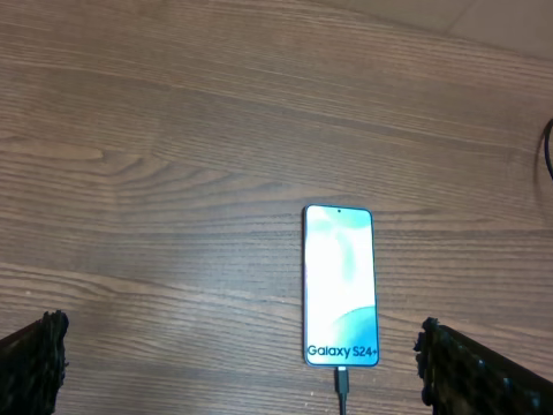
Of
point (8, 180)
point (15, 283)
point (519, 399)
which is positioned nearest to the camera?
point (519, 399)

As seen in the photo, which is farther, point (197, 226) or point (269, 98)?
point (269, 98)

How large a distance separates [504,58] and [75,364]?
639mm

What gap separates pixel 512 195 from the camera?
0.48 metres

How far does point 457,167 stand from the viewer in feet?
1.53

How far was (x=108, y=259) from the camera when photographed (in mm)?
337

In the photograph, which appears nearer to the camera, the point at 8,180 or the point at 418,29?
the point at 8,180

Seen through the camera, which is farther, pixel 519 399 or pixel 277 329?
pixel 277 329

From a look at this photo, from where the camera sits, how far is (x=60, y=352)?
0.09 metres

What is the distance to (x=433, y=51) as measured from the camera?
51.3cm

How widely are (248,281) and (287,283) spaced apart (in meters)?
0.04

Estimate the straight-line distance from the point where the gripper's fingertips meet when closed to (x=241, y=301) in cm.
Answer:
27.0

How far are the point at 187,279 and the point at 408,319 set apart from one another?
0.23 metres

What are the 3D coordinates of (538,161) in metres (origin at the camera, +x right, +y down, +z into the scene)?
(0.333, -0.058, 0.503)

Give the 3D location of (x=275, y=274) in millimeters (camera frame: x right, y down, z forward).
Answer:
(-1, 67, 374)

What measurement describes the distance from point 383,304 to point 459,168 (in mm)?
197

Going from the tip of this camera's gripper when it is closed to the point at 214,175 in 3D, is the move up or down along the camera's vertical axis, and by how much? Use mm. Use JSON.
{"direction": "up", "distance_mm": 67}

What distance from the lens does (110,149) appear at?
365 millimetres

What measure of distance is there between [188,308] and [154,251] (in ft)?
0.20

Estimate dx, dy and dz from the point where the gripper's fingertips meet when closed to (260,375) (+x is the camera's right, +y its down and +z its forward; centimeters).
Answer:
(-0.6, 12.1, 24.9)

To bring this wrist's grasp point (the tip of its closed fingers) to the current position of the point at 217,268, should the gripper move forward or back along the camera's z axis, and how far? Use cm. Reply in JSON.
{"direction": "forward", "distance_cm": 26.6}

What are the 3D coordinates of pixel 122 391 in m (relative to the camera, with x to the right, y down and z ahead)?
(-0.133, 0.158, 0.311)

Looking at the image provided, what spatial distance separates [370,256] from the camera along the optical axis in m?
0.40

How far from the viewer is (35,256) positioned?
0.32 meters

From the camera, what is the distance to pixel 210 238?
367 millimetres

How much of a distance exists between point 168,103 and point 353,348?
313 mm

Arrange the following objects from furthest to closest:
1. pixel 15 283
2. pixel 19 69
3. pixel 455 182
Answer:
pixel 455 182, pixel 19 69, pixel 15 283
